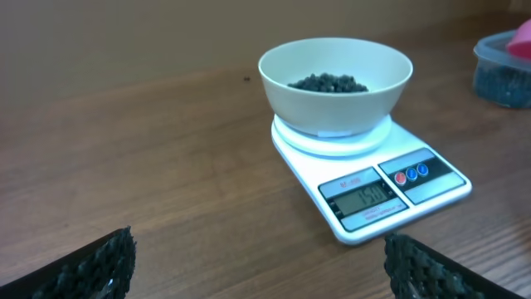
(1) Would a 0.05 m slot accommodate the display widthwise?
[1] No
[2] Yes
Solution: 2
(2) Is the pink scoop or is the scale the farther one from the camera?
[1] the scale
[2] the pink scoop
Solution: 2
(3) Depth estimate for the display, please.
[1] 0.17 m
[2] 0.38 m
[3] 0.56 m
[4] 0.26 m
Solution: 4
